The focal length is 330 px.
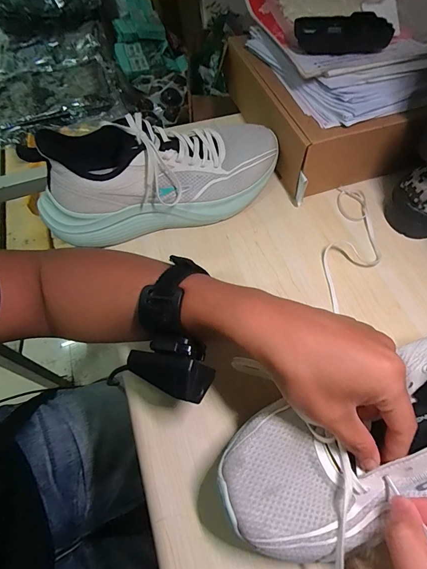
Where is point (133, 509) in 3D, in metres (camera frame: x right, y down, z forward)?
(-0.115, 0.329, 0.519)

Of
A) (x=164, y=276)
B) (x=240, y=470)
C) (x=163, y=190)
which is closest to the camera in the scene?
(x=240, y=470)

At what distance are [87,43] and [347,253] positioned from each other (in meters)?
1.303

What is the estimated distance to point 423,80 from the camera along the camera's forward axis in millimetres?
365

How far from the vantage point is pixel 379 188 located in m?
0.424

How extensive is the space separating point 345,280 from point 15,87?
3.870 feet

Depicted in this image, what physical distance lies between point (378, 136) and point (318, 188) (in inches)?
3.56

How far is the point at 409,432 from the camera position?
205 millimetres

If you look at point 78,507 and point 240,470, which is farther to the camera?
point 78,507

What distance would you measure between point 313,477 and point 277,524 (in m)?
0.040

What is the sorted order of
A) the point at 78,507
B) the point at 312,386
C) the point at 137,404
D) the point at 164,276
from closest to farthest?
the point at 312,386 → the point at 164,276 → the point at 137,404 → the point at 78,507

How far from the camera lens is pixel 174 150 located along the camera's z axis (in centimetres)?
35.0

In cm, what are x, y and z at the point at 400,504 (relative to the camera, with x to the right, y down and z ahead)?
(11.7, 13.6, 20.6)

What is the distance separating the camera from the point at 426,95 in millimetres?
363

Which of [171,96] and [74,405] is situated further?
[171,96]

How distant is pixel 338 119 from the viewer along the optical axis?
351mm

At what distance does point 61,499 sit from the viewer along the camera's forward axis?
1.492 ft

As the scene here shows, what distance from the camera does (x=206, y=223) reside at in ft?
1.313

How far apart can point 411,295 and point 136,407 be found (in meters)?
0.301

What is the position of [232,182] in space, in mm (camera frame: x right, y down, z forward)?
(23, -121, 381)

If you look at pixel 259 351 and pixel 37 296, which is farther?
pixel 37 296

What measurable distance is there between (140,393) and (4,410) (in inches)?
13.42

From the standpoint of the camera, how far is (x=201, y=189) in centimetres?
37.5
